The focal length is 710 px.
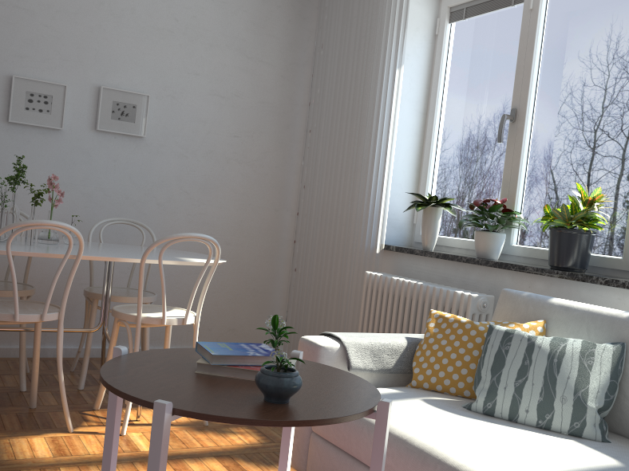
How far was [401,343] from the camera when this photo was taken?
2.72 meters

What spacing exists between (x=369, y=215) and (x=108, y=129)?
1719 millimetres

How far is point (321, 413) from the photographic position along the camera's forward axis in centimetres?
136

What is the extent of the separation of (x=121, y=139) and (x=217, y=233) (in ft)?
2.97

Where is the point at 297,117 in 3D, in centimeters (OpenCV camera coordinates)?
(-12, -85, 510)

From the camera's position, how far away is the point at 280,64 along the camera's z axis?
5.00 m

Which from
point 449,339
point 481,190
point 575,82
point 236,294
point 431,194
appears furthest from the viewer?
point 236,294

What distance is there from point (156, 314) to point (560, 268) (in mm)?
1829

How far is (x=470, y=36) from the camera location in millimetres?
4066

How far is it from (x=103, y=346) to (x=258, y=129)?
1.95 m

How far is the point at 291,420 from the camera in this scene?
1.29 meters

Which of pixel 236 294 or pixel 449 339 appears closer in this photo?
pixel 449 339

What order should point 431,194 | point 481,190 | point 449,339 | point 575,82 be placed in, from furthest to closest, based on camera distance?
point 431,194 → point 481,190 → point 575,82 → point 449,339

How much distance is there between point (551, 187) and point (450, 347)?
1.24m

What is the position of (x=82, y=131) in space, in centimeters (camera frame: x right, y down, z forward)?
(-144, -64, 436)

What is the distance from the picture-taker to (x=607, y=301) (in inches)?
112

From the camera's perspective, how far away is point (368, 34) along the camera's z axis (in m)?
4.37

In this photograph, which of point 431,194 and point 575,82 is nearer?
point 575,82

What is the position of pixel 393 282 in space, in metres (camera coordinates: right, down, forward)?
(0.41, 0.25, 3.71)

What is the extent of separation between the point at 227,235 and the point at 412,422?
292 cm

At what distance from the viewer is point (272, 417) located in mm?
1292

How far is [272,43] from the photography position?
496cm

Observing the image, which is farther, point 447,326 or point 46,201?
point 46,201
